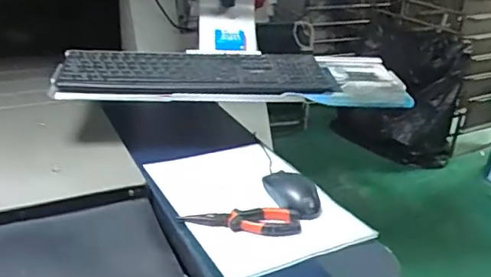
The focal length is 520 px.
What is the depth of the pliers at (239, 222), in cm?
67.6
